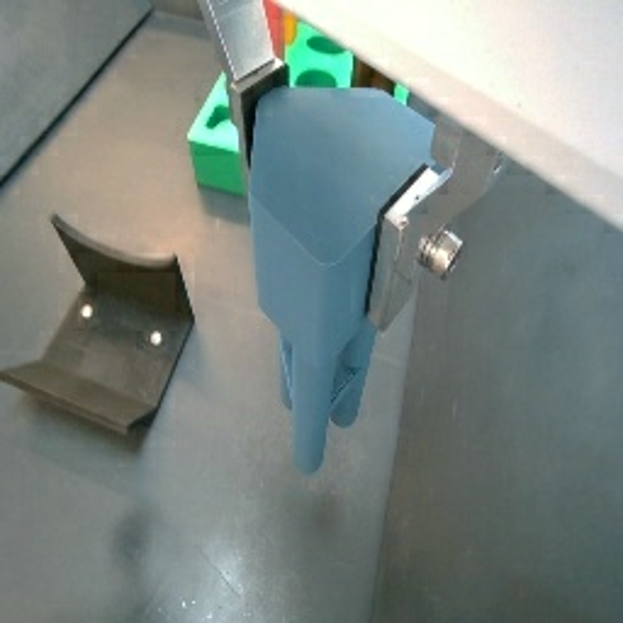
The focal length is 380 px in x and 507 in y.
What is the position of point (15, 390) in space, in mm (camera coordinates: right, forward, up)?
(-259, 338, -53)

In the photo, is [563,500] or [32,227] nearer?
[563,500]

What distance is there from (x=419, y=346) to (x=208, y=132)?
28.4 centimetres

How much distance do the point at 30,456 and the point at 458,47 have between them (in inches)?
14.86

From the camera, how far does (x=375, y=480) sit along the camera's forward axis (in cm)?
31.0

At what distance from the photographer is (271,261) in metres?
0.122

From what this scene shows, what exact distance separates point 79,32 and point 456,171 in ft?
2.099

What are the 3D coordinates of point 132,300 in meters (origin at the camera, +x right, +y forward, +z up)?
(-0.167, 0.368, 0.008)

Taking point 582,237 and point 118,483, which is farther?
point 118,483

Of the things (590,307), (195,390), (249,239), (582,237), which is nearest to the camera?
(590,307)

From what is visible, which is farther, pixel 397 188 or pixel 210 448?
pixel 210 448

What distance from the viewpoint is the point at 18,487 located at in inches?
11.89

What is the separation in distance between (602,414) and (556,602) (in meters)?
0.081

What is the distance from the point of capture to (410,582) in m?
0.252

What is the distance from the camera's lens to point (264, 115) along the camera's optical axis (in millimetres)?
129

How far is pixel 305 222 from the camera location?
10.9 cm

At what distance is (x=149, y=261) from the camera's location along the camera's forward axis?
1.069 ft

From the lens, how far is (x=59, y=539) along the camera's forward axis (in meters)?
0.286

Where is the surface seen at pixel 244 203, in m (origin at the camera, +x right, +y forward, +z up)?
(-0.070, 0.445, 0.095)

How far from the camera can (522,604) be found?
201mm

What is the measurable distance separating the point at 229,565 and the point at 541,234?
0.310 m

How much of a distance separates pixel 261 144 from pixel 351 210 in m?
0.035

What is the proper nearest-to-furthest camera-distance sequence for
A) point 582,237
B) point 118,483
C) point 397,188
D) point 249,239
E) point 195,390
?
point 397,188 < point 582,237 < point 118,483 < point 195,390 < point 249,239
